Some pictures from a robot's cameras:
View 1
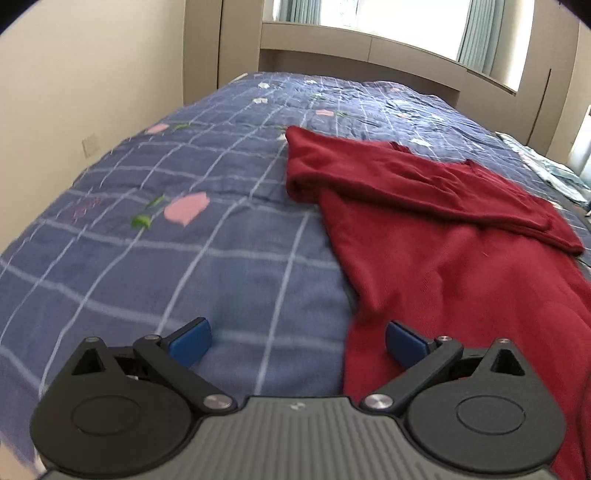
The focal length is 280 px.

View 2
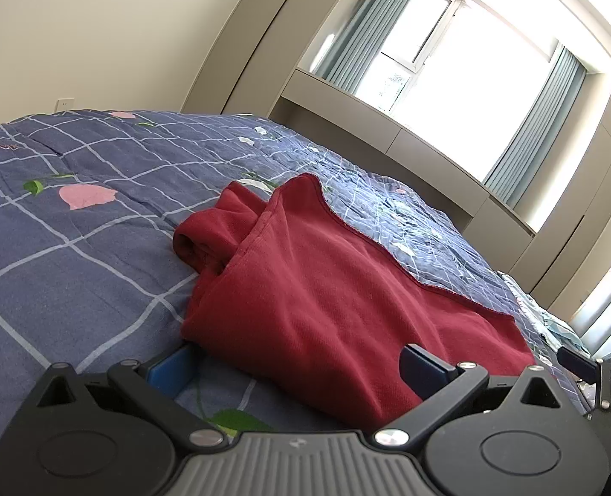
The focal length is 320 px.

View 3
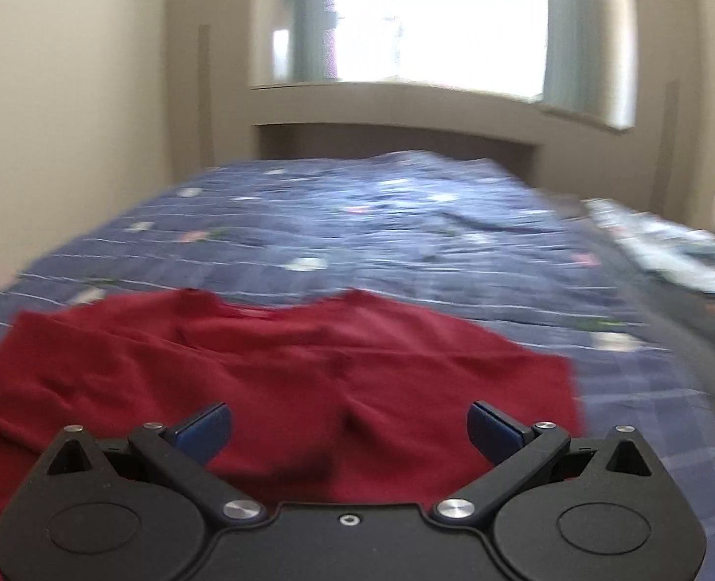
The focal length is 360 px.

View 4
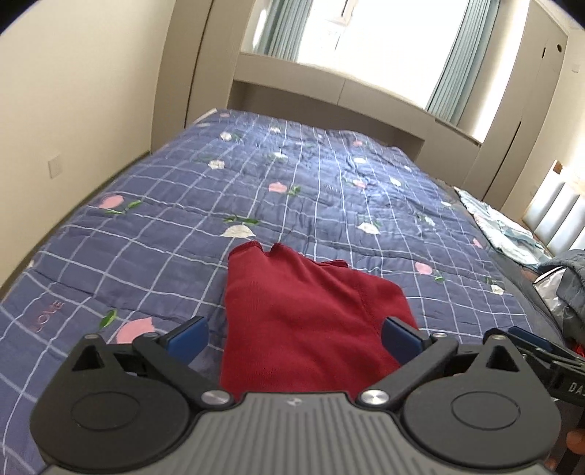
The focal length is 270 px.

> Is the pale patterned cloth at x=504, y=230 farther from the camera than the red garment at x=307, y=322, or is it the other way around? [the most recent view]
The pale patterned cloth
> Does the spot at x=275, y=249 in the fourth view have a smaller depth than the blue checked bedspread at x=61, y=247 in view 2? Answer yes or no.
No
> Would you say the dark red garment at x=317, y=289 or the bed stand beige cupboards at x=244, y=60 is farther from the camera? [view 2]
The bed stand beige cupboards
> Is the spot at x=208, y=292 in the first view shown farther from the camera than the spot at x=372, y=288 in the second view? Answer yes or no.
No
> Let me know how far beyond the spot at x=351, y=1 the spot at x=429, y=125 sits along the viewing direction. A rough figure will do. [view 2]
52 cm
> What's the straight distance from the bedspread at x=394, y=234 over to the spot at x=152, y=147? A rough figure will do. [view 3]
172 cm
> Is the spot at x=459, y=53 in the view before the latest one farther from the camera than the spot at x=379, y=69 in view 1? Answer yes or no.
Yes
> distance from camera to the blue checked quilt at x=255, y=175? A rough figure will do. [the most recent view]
62 cm
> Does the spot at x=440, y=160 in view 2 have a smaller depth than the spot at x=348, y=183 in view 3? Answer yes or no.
No
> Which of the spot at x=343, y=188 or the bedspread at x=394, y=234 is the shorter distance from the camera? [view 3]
The bedspread at x=394, y=234
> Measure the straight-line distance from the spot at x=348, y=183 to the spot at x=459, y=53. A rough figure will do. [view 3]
159 cm
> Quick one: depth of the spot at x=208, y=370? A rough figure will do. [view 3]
23 cm
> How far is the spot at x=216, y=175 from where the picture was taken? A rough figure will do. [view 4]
57 cm
